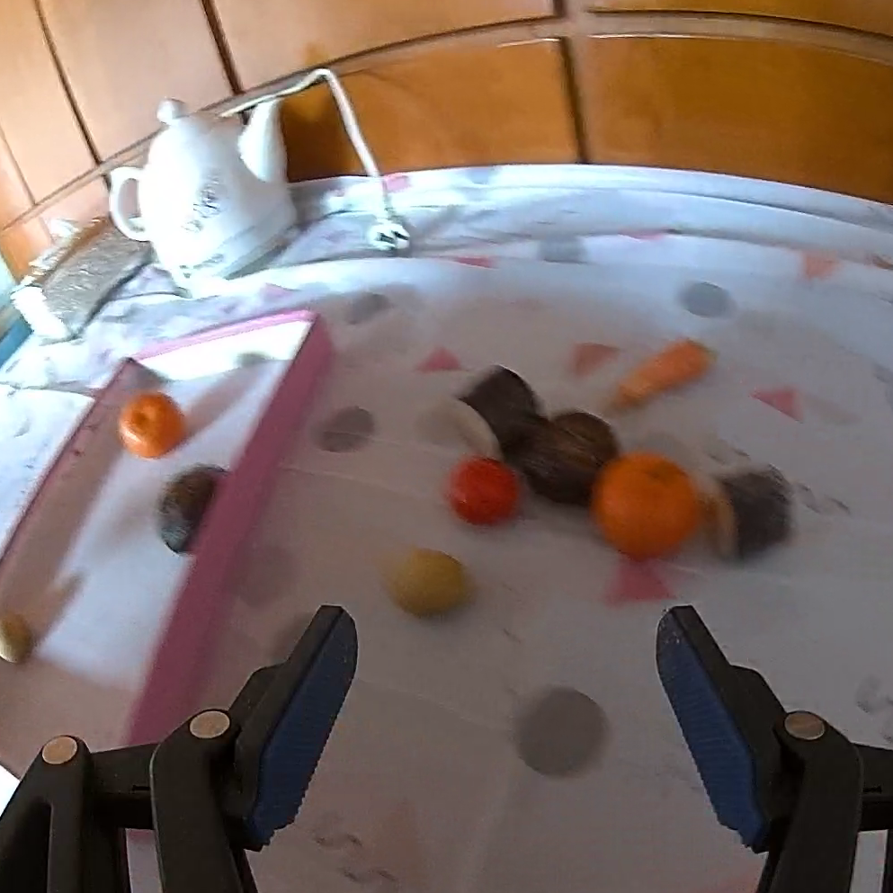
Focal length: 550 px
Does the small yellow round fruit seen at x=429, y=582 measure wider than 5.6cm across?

no

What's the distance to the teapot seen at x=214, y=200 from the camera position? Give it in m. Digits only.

0.405

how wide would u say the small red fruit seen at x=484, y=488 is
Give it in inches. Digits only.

1.1

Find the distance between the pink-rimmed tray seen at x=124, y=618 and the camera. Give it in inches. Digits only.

8.6

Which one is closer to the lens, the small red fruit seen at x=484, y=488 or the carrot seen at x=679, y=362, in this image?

small red fruit

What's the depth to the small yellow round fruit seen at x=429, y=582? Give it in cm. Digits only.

19.5

